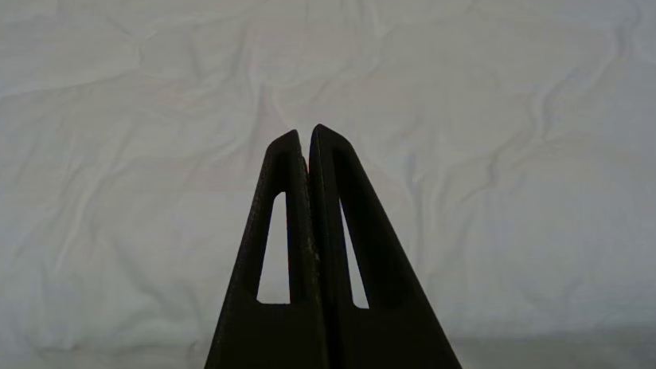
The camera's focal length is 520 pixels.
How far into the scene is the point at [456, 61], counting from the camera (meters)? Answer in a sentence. The z-distance from the camera to the point at [456, 61] is 0.640 meters.
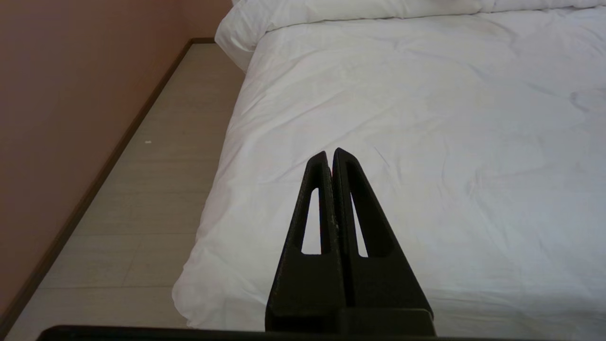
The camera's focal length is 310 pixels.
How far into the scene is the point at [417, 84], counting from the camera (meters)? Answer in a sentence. The z-distance from the camera to the point at [417, 84] is 0.689 meters.
